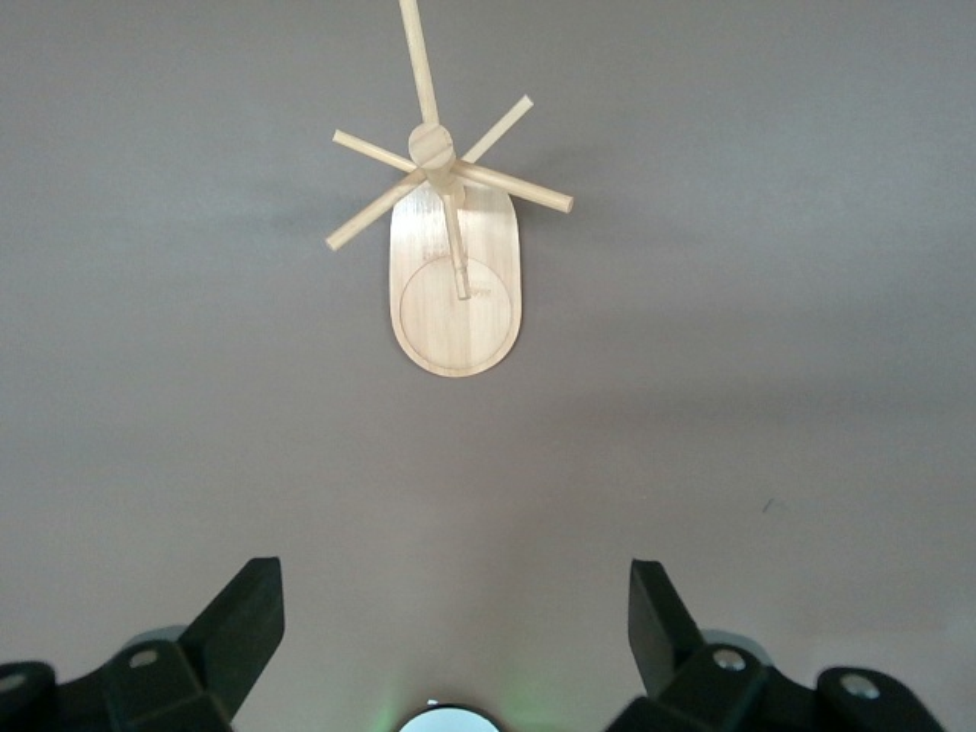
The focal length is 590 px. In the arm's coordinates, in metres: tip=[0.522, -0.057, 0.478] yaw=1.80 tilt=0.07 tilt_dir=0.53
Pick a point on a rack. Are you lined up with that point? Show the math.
Rack: at (455, 246)
Where the gripper would land: (473, 361)
Error right in the image: about -0.011 m
Error up in the image: about 0.115 m
Image right, in the arm's axes = (cos(yaw), sin(yaw)) = (cos(1.80), sin(1.80)) = (-0.227, 0.974)
Image up, in the arm's axes = (-sin(yaw), cos(yaw)) = (-0.974, -0.227)
Move = error right * image right + error up * image up = -0.011 * (-0.227, 0.974) + 0.115 * (-0.974, -0.227) = (-0.110, -0.037) m
Target = tip + move = (0.522, -0.057) + (-0.110, -0.037) = (0.412, -0.094) m
Length of the move = sqrt((-0.110)^2 + (-0.037)^2) = 0.116 m
Lined up (within 0.02 m)? 0.116 >= 0.02, so no
